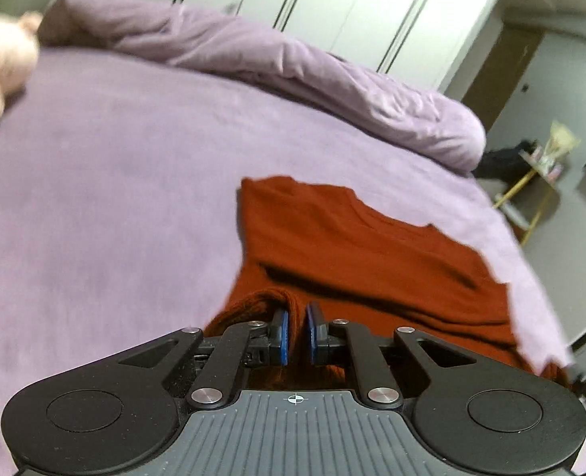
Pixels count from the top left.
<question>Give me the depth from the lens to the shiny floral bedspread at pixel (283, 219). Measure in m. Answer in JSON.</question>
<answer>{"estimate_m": null}</answer>
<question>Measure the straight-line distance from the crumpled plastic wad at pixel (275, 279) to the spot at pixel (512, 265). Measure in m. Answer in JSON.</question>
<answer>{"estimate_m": null}</answer>
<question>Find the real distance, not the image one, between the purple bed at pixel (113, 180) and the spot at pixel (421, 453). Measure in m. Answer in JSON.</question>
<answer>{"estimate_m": 0.384}</answer>
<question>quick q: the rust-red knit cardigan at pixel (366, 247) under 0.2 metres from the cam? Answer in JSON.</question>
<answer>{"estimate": false}</answer>
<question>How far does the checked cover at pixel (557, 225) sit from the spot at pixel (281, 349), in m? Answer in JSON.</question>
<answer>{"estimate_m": null}</answer>
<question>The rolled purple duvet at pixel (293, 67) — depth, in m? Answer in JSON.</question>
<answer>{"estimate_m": 0.734}</answer>
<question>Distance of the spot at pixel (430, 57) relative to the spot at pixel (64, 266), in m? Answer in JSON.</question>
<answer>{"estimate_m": 2.350}</answer>
